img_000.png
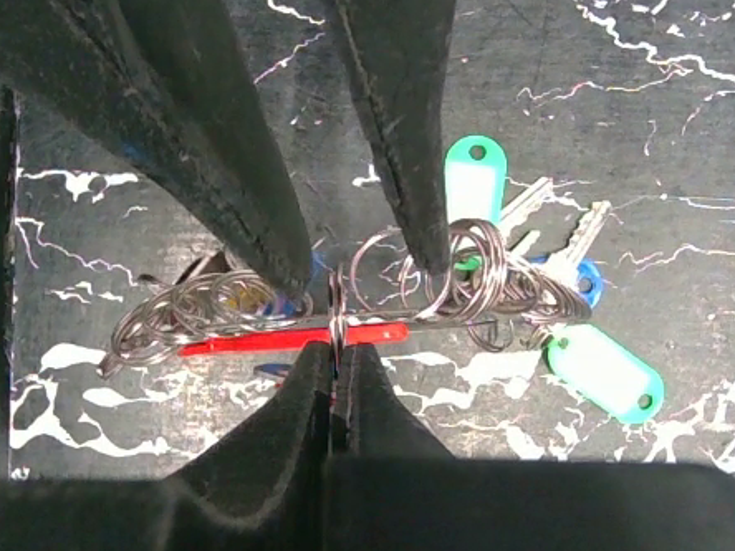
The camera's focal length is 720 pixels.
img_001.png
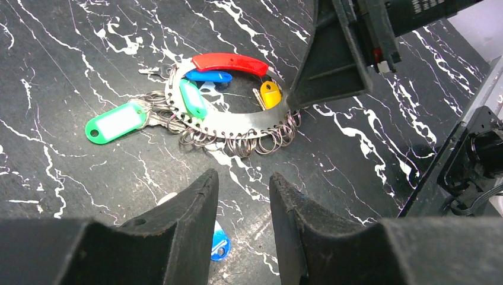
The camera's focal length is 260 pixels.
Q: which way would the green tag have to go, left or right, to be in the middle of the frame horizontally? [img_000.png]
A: Left
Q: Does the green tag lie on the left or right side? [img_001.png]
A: Left
